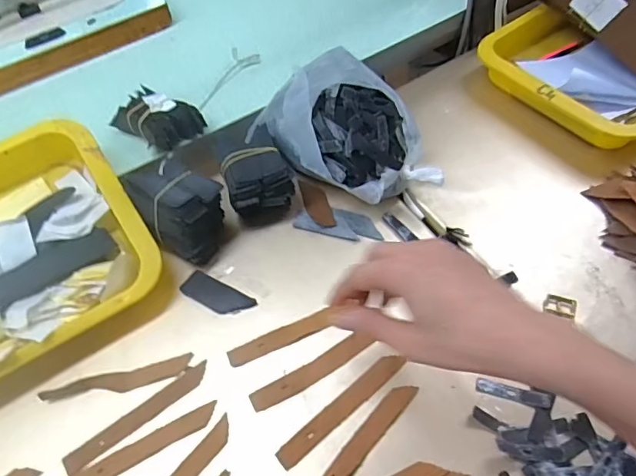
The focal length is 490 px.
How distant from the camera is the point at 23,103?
54.5 centimetres

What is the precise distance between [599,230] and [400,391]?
239mm

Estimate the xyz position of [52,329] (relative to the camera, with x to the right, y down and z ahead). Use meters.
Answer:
(-0.215, 0.075, 0.400)

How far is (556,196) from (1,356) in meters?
0.501

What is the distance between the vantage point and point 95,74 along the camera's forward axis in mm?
570

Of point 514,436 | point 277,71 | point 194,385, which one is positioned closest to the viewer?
point 514,436

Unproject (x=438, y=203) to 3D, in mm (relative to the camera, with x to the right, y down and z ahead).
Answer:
(117, -33, 477)

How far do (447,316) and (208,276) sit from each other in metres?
0.251

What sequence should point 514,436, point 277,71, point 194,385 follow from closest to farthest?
point 514,436 → point 194,385 → point 277,71

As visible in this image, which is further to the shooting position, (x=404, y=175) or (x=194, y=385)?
(x=404, y=175)

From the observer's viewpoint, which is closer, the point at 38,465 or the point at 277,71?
the point at 38,465

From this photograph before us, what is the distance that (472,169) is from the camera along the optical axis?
19.50 inches

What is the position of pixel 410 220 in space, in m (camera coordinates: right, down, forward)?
(0.090, -0.017, 0.481)

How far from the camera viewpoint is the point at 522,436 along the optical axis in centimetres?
36.6

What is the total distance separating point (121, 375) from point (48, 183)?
20.5cm

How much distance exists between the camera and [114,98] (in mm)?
550

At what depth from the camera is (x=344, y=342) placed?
0.409 meters

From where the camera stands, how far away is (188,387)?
0.405 m

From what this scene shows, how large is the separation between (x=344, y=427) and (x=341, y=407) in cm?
1.5

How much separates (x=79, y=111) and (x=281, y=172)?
0.251 meters

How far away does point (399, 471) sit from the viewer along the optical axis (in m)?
0.358

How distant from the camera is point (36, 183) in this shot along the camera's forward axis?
475 mm

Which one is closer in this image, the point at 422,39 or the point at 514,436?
the point at 514,436
